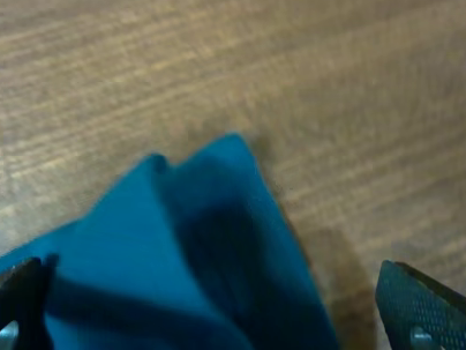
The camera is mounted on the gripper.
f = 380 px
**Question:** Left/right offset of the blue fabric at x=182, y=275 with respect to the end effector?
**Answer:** Left: 10 millimeters.

